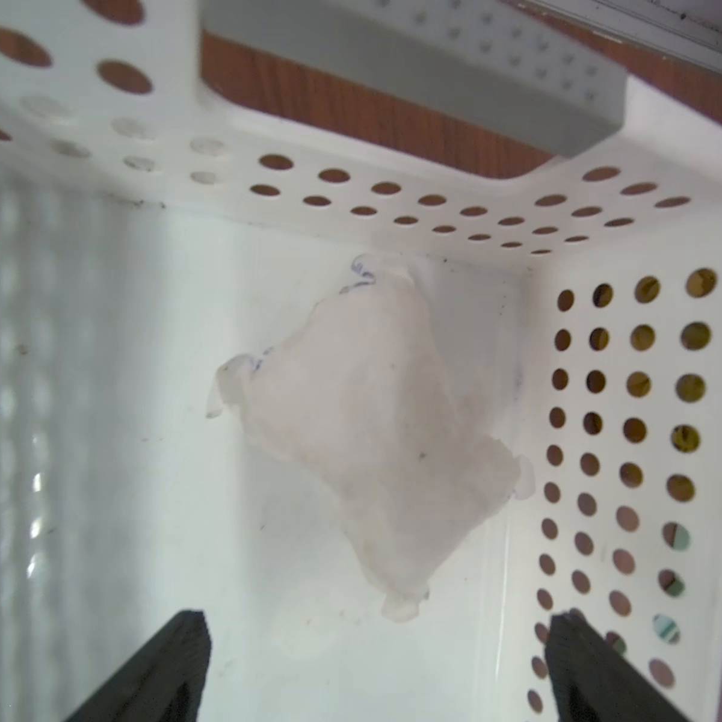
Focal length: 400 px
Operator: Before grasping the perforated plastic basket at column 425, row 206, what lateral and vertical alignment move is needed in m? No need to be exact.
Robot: For a straight-on approach to the perforated plastic basket at column 425, row 206, shift the end effector 0.01 meters to the right and 0.08 meters up.
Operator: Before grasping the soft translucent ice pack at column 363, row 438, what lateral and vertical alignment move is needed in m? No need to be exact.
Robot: For a straight-on approach to the soft translucent ice pack at column 363, row 438, shift the end effector 0.00 meters to the left and 0.03 meters up.
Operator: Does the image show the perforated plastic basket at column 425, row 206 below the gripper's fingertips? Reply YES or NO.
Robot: NO.
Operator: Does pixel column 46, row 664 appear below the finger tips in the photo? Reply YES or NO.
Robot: YES.
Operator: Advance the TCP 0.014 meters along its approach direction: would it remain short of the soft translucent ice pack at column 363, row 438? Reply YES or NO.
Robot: YES
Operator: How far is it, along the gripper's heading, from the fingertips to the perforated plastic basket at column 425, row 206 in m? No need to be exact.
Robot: The remaining forward travel before the fingers are even with the perforated plastic basket at column 425, row 206 is 0.06 meters.
